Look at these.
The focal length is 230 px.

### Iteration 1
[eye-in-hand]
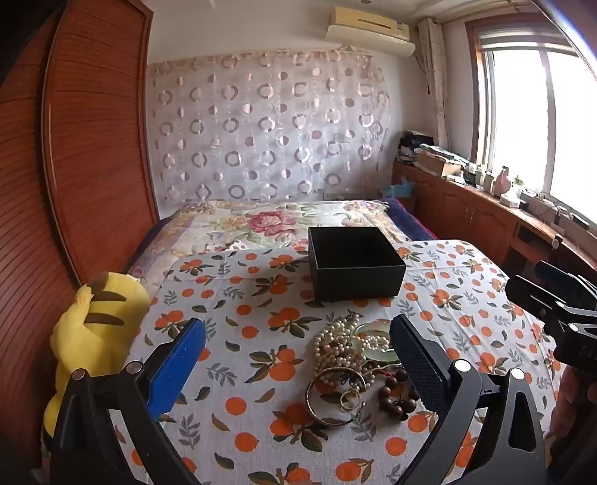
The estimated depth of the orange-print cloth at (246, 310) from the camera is 0.3 metres.
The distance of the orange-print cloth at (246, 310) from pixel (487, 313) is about 0.4 metres.

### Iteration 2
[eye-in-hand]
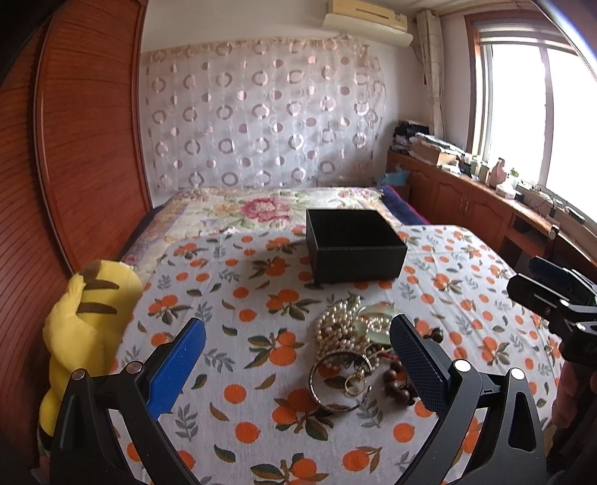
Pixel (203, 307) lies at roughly 0.3 metres from the camera.

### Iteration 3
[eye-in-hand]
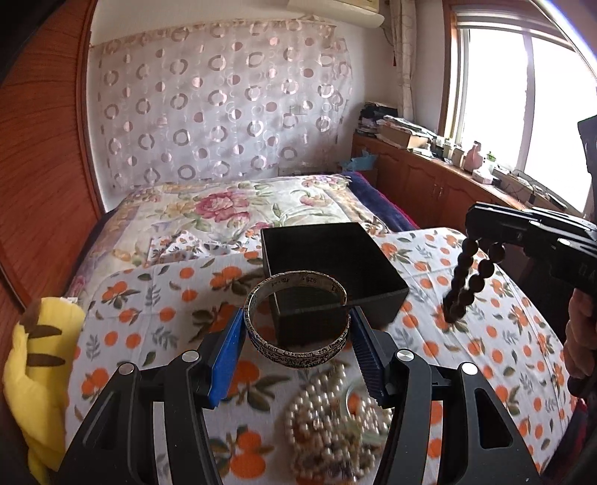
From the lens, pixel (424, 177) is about 1.4 metres away.
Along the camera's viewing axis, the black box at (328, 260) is 0.3 metres out.
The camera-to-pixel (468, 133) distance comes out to 1.3 metres.

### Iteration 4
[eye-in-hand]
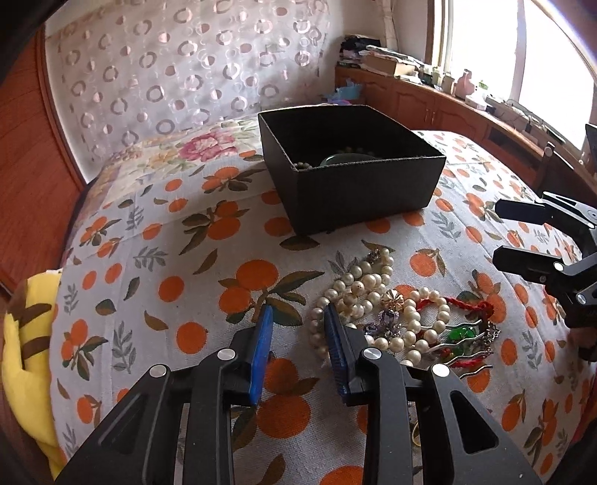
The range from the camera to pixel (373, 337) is 0.1 metres.
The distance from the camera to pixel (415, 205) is 0.2 metres.

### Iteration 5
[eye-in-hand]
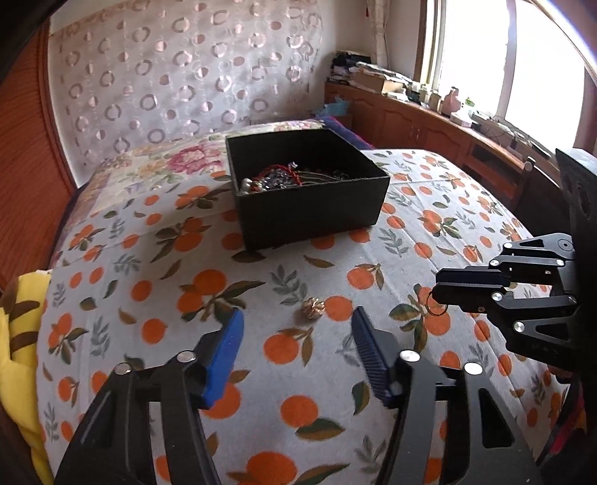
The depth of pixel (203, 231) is 0.2 metres.
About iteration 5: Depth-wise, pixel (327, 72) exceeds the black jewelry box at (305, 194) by 1.5 metres.

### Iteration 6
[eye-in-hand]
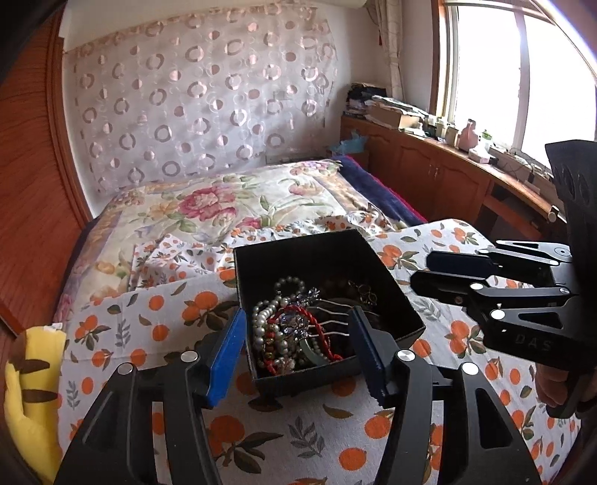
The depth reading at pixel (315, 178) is 1.1 metres.
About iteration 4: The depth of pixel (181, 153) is 0.9 metres.
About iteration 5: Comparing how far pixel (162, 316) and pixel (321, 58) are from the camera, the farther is pixel (321, 58).
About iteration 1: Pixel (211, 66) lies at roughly 1.4 metres from the camera.
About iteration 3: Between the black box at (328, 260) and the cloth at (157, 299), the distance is 0.2 metres.
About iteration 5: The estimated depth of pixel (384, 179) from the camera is 0.2 metres.
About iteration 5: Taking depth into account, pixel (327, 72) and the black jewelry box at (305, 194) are 2.3 metres apart.
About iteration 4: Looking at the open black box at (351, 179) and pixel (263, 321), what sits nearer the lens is pixel (263, 321).
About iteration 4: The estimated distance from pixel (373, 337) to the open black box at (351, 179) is 0.1 metres.
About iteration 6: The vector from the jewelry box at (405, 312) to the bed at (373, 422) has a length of 0.1 metres.
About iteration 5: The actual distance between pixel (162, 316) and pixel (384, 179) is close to 0.2 metres.
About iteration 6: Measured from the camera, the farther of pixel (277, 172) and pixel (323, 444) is pixel (277, 172).
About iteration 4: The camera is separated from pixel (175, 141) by 1.0 metres.
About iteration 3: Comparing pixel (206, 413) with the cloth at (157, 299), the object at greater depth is the cloth at (157, 299).
